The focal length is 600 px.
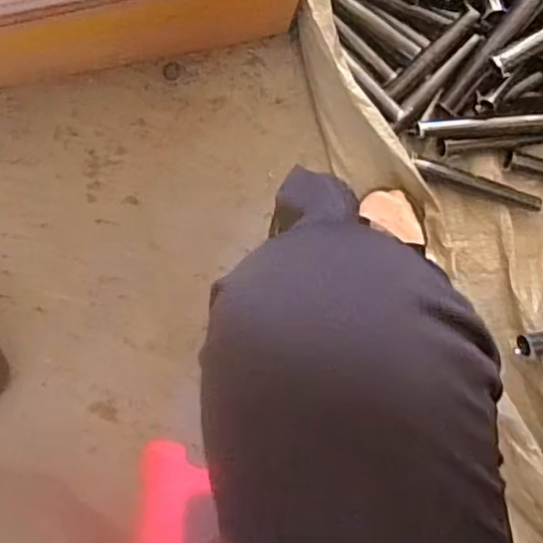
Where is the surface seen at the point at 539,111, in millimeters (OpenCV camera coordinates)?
(290, -181, 666)

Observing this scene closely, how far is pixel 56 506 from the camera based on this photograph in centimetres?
70.3

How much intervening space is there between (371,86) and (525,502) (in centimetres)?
45.2

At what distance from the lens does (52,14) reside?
43.0cm

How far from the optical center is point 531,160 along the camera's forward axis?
2.274ft

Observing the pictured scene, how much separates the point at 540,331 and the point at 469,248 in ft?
0.354

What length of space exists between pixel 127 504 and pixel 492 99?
0.573 meters

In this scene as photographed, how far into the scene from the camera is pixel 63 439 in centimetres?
69.5

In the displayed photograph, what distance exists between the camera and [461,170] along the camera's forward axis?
26.60 inches

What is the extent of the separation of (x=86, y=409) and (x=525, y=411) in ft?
1.578

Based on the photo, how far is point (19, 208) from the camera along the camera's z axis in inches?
26.14

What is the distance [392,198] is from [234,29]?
0.252 m

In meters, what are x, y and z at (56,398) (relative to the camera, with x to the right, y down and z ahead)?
(-0.242, 0.134, 0.690)

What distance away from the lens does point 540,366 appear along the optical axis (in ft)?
2.335

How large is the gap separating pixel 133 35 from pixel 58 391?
1.345 feet

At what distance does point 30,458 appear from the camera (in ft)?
2.290

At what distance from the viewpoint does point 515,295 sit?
70.1 cm

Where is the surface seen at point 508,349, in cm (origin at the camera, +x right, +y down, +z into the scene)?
(25.3, 7.3, 71.8)
